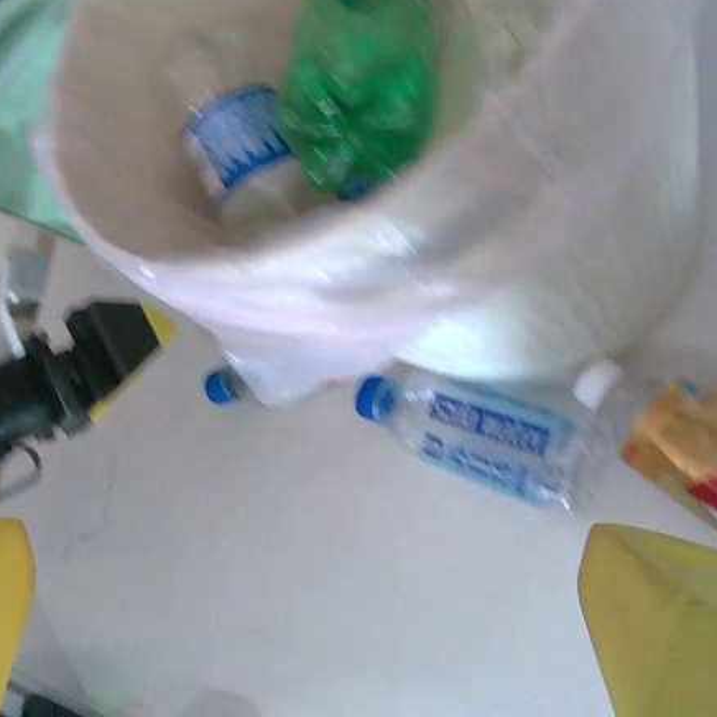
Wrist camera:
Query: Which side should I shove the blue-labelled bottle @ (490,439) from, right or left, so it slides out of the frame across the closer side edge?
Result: left
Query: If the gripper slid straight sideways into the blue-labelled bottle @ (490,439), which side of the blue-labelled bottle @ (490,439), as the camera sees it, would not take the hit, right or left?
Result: right
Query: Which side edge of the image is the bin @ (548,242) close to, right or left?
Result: right
